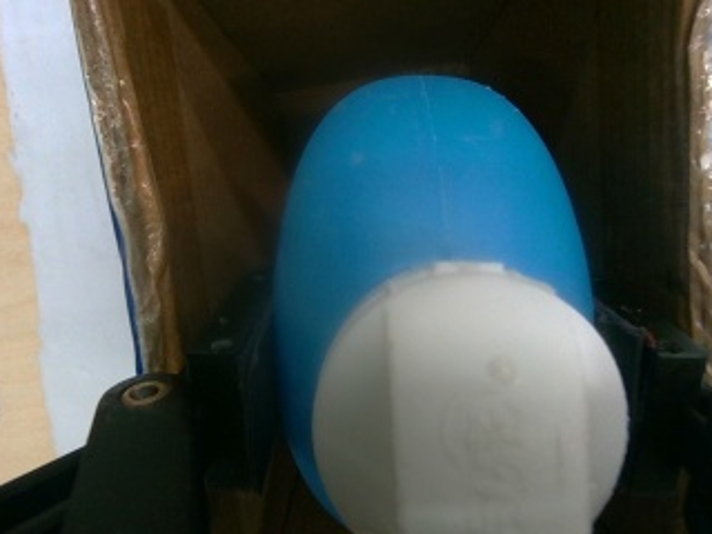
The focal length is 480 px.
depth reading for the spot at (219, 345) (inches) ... 2.8
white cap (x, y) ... (470, 401)
